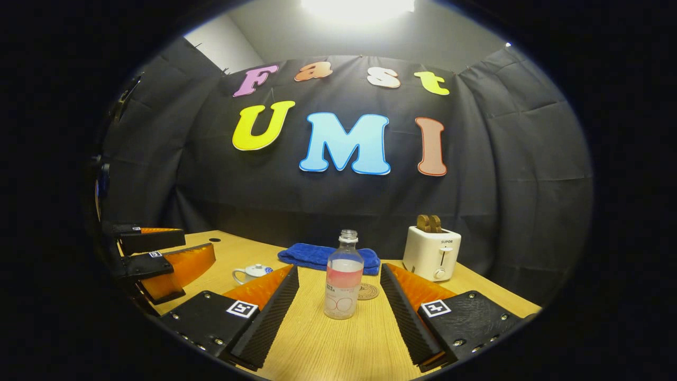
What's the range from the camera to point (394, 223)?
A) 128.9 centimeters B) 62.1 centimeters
B)
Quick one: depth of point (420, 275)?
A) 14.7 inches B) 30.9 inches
A)
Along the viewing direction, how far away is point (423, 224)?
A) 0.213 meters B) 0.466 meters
B)
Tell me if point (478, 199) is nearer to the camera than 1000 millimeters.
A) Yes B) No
A)
